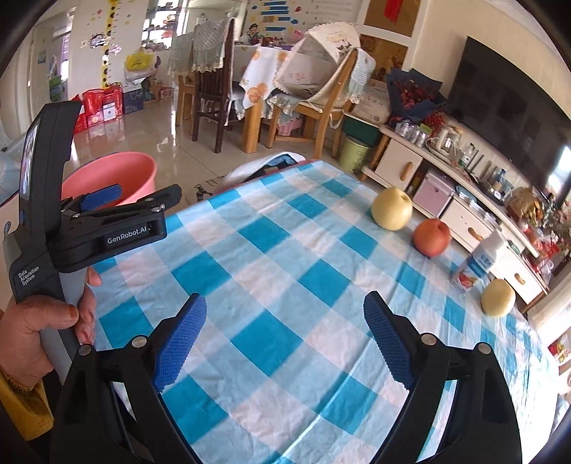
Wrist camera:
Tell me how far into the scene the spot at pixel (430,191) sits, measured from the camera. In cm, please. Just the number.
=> 114.3
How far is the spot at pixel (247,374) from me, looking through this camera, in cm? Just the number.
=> 18.1
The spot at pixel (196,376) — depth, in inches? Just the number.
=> 6.6
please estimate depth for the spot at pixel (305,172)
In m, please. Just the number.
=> 0.483
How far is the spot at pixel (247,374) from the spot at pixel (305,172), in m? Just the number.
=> 0.419
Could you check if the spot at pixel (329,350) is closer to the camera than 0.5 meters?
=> yes
